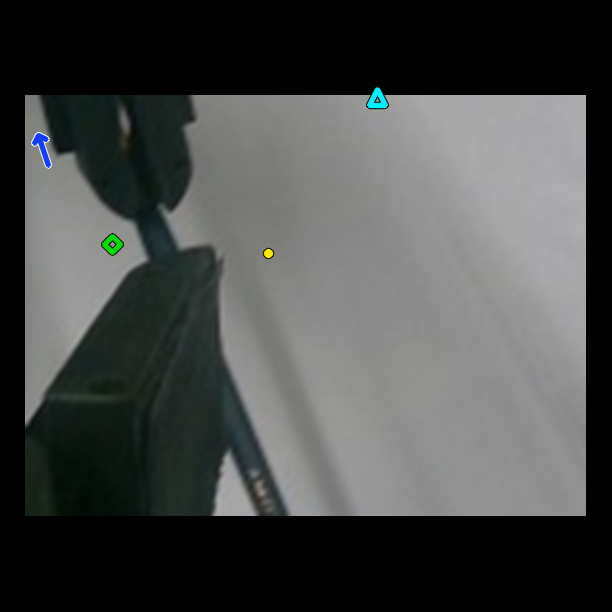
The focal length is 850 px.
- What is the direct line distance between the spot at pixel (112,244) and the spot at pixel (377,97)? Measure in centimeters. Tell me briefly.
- 13.3 centimetres
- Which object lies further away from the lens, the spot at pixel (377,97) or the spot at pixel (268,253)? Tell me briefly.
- The spot at pixel (377,97) is farther.
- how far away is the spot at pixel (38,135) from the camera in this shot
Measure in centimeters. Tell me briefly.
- The depth is 35.9 centimetres.
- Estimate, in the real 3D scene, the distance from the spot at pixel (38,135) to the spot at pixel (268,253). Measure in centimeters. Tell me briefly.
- 12.0 centimetres or so.
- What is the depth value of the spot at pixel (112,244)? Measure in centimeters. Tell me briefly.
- 32.0 centimetres, roughly.
